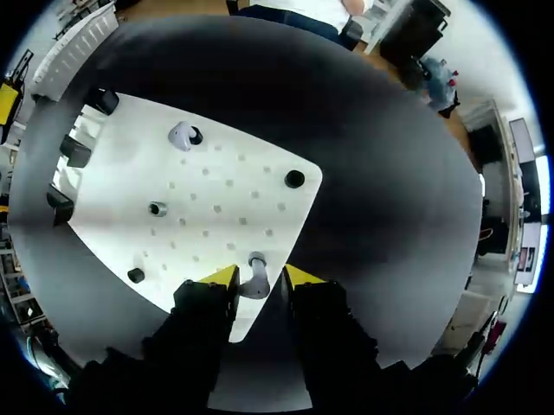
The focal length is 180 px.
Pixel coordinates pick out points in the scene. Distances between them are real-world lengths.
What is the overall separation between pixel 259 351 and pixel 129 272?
0.422 ft

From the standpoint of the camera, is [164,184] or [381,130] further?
[381,130]

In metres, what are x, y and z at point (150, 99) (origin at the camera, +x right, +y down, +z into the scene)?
(-0.117, -0.103, 0.136)

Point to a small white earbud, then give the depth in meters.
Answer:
(255, 282), 0.092 meters

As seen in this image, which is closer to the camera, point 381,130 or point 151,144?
point 151,144

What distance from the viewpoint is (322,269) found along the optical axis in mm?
134

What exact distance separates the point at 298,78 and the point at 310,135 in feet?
0.21

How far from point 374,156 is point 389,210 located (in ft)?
0.17

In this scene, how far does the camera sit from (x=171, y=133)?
93 mm

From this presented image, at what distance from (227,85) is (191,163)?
83mm

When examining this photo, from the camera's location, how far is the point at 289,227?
0.422 feet

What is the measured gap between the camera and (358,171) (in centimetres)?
14.3

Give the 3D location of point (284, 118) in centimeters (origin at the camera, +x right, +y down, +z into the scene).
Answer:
(1.4, -7.0, 14.2)

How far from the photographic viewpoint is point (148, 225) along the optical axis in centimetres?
12.1

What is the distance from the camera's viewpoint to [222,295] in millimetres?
78

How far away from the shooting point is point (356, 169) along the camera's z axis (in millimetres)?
143

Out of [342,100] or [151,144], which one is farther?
[342,100]

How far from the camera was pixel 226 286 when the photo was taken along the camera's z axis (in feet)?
0.28
